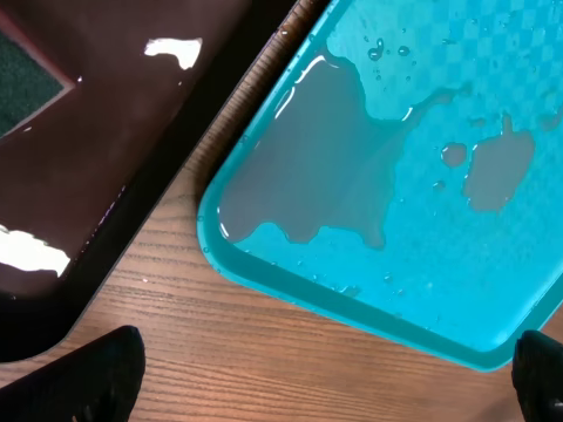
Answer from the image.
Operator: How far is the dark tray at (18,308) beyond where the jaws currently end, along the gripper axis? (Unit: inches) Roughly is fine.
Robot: Measured along the approach axis, the fingertips are short of the dark tray by 3 inches.
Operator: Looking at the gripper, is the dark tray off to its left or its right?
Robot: Horizontally, the dark tray is offset from the gripper to the left.
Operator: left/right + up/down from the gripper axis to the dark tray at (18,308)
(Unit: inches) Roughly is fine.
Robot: To line the gripper up with the dark tray at (18,308) in its own frame, it should move 6 inches left and 2 inches down.
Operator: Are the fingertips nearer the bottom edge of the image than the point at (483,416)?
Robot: No.
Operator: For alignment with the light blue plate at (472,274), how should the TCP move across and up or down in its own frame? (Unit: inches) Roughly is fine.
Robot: The in-plane displacement from the gripper axis to the light blue plate at (472,274) amounts to 5 inches right and 5 inches down.
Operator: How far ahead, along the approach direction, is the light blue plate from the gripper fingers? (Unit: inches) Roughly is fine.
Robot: For the fingertips to be even with the light blue plate, the arm must advance 9 inches.
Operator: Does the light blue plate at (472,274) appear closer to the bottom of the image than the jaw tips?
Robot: No.
